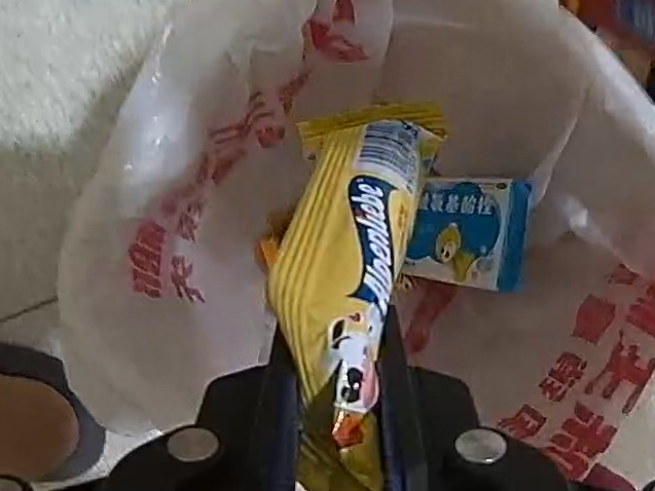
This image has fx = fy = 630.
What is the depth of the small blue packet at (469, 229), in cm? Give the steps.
Real size ~ 6.1 cm
Edges: (459, 286), (479, 179)
Apparent size = sqrt((479 - 459)**2 + (286 - 179)**2) = 109 px
Depth = focal length * real size / apparent size = 630 * 6.1 / 109 = 35.3 cm
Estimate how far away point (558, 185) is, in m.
0.317
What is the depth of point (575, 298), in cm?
30.5
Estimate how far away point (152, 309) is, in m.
0.260
